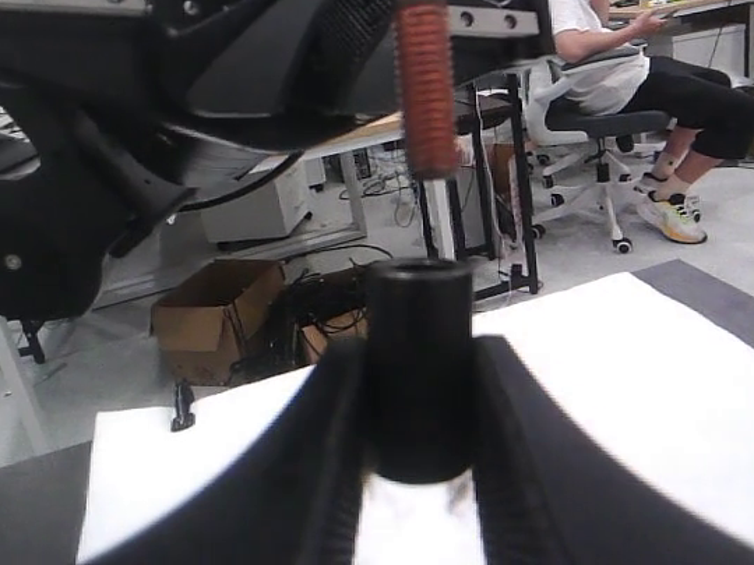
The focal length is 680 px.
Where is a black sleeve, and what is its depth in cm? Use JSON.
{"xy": [419, 314], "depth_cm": 10.6}
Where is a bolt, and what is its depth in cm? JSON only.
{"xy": [426, 77], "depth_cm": 11.1}
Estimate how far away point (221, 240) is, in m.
3.281
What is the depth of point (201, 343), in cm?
214.1
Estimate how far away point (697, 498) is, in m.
0.488
